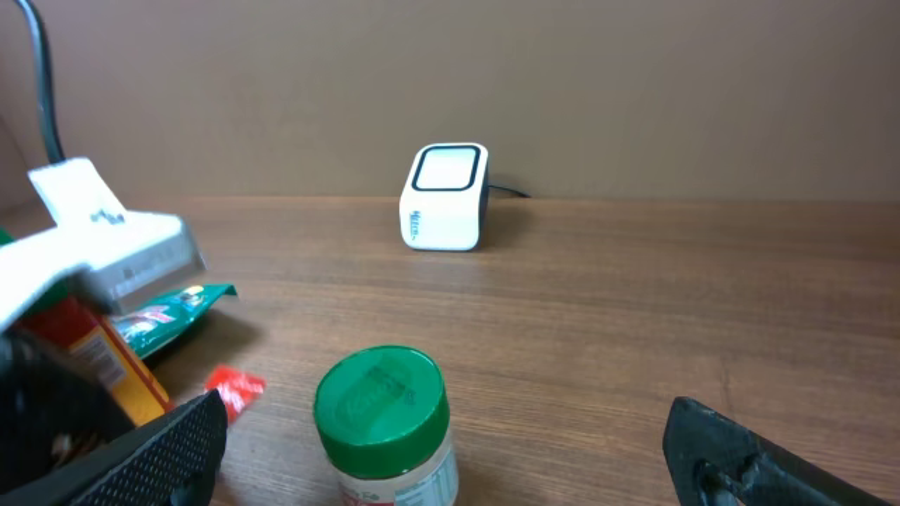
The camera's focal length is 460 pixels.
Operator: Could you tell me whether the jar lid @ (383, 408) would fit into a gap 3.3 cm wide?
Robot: no
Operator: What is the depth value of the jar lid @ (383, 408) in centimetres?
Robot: The jar lid @ (383, 408) sits about 21.4 cm away.
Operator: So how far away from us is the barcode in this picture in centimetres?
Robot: 24.8 cm.
